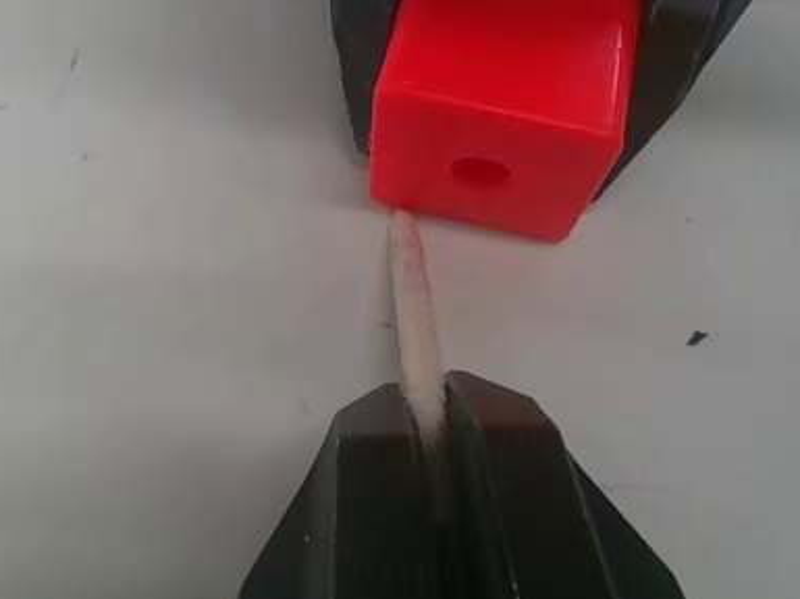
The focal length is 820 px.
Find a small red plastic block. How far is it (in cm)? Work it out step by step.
Pixel: (503, 90)
Opposite edges: (389, 52), (626, 98)
Span in the image = sqrt((626 - 389)^2 + (98 - 52)^2) = 241 px
Actual span ≈ 2.7 cm
Distance from the camera = focal length * actual span / span in the image = 820 * 2.7 / 241 = 9.2 cm
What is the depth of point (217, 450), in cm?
10.7
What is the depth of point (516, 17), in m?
0.094
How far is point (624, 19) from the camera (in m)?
0.094
